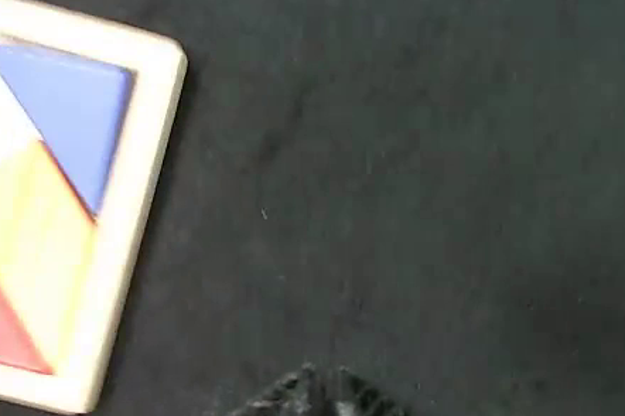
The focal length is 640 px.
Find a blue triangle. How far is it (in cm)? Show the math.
Position in the image: (74, 98)
Edge pixels: (39, 130), (128, 72)
Apparent size = sqrt((128 - 39)^2 + (130 - 72)^2) = 106 px
Physical size: about 3.3 cm
Distance from the camera = focal length * physical size / apparent size = 640 * 3.3 / 106 = 19.9 cm
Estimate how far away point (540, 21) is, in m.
0.217
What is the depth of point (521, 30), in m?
0.216
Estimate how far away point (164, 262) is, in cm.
21.1
